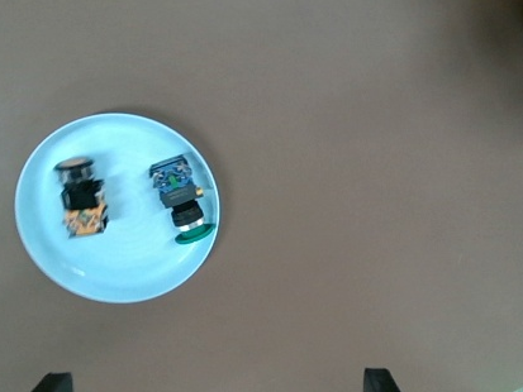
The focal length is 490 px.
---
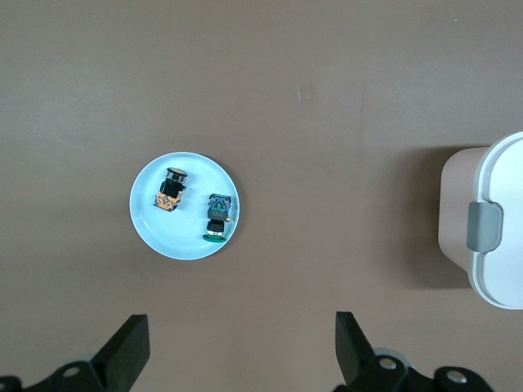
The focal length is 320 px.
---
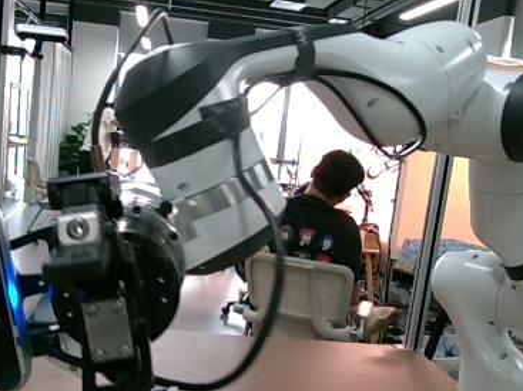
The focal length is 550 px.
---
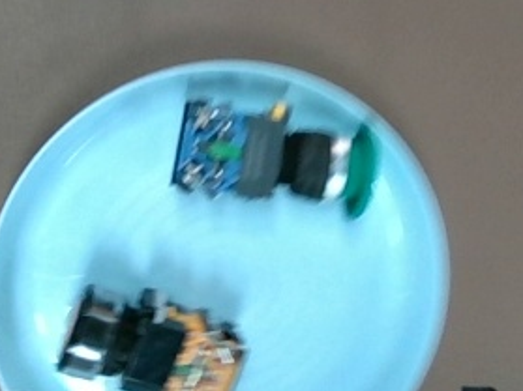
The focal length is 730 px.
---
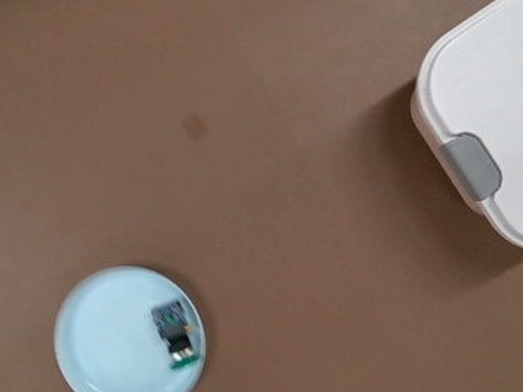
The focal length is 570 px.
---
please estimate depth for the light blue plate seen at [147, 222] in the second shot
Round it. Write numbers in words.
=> fifty-five centimetres
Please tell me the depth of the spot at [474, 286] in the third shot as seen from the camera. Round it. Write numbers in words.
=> eighty-four centimetres
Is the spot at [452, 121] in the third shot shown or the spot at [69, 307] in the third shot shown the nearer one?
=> the spot at [69, 307] in the third shot shown
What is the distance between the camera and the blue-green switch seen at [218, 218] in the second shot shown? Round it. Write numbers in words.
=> fifty-two centimetres
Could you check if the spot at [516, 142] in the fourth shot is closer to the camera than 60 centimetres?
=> yes
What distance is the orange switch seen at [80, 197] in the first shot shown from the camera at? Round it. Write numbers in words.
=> forty-three centimetres
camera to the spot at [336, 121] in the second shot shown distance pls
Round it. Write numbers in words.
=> fifty-three centimetres
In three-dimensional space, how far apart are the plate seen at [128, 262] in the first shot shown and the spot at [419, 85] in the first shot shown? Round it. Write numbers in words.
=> thirty-four centimetres
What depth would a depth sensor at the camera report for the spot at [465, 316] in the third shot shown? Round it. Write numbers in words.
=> eighty-six centimetres
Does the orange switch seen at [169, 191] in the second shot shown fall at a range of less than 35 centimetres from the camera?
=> no
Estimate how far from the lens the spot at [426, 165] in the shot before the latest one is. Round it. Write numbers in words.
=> thirty-two centimetres
